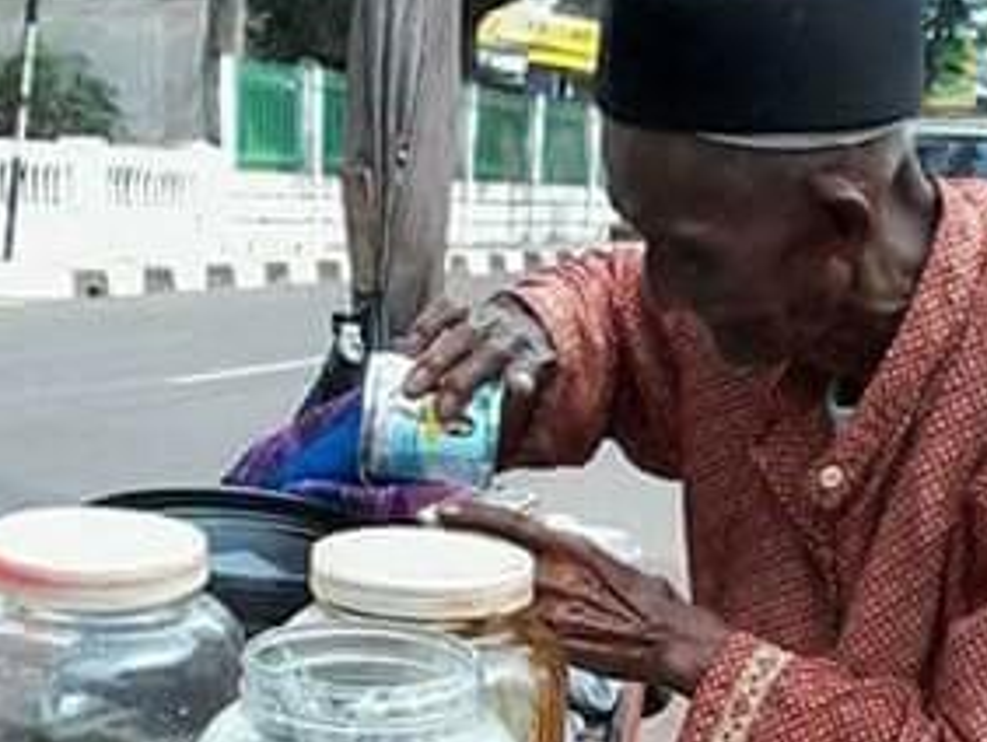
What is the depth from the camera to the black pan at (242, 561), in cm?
147.4
